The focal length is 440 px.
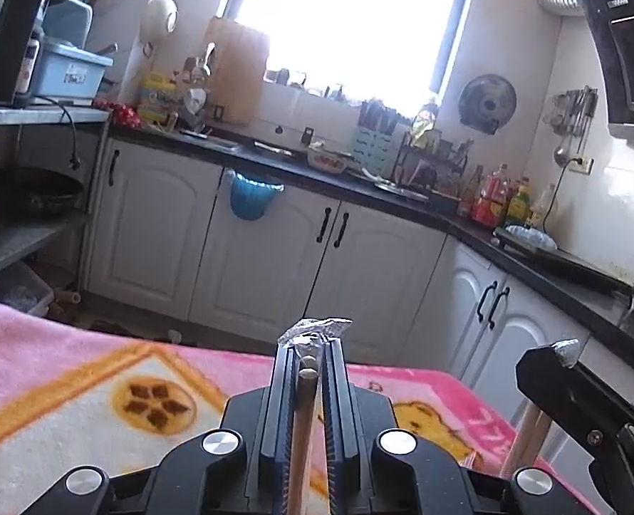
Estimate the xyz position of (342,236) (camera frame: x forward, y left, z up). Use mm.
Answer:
(1502, -86, 73)

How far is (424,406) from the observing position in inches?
22.94

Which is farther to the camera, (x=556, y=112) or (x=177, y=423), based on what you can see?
(x=556, y=112)

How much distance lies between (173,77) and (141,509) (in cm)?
197.7

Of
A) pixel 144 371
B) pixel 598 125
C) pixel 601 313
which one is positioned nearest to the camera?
pixel 144 371

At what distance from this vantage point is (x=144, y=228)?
4.709 feet

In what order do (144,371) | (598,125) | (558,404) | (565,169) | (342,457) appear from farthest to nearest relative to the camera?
(565,169), (598,125), (144,371), (558,404), (342,457)

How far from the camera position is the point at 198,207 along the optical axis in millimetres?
1429

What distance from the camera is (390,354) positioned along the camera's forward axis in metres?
1.654

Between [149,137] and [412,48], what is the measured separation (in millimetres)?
1357

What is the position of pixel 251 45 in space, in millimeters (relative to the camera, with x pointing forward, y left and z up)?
(1802, 288, 955)

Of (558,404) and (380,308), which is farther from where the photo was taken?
(380,308)

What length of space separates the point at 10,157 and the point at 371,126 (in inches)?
59.86

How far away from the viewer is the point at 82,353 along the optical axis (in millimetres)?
447

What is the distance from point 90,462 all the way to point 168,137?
123.0 centimetres

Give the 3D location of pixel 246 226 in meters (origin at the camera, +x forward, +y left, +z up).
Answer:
(1.460, 0.237, 0.103)

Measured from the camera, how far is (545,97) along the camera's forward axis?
1.933 metres

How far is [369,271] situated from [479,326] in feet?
1.552

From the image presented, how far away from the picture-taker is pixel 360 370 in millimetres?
634

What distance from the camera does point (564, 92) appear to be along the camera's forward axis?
180.1 cm

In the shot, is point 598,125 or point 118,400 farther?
point 598,125

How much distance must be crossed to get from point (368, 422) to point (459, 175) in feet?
6.553

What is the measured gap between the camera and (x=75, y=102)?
3.697 ft
